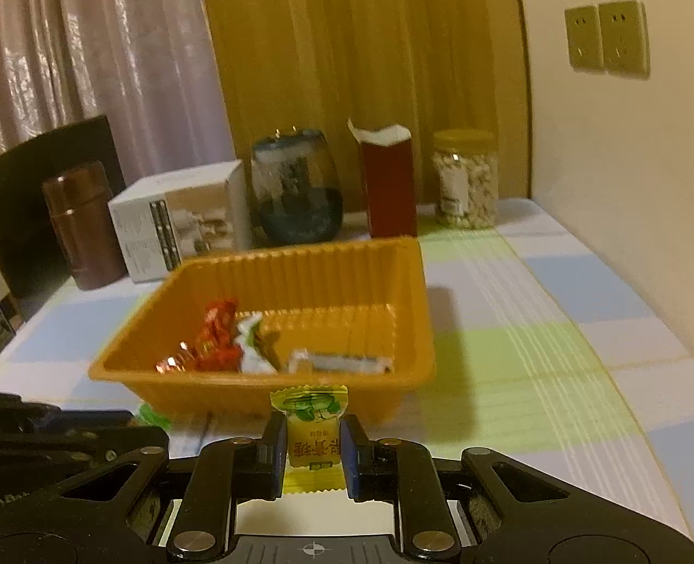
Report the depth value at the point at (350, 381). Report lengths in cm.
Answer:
It's about 24.8 centimetres away.
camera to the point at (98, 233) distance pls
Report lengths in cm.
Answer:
It's 54.8 centimetres away.
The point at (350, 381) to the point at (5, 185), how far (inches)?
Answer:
Approximately 37.2 inches.
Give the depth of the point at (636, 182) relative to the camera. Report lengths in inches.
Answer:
The depth is 15.0 inches.
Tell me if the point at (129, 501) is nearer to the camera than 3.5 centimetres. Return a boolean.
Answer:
False
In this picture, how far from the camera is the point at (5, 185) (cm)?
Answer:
Roughly 67.9 centimetres.
